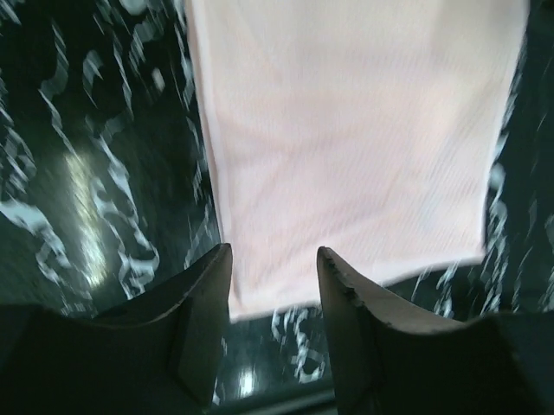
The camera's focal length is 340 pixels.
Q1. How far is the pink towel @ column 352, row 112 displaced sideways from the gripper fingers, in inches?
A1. About 2.3 in right, I think.

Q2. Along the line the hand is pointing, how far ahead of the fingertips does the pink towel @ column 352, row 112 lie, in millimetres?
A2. 143 mm along the approach axis.

